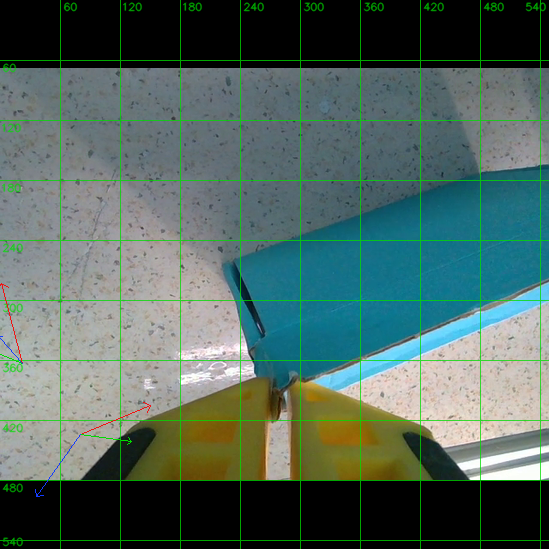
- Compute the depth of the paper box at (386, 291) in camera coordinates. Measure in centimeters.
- 12.3 cm.
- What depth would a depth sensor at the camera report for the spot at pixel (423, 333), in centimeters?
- 10.1 cm.
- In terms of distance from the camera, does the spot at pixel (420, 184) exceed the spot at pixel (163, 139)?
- Yes.
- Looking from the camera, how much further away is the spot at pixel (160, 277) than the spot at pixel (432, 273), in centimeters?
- 9.7 cm.
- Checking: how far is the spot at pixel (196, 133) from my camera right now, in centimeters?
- 20.9 cm.
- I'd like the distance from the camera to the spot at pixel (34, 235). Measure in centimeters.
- 20.3 cm.
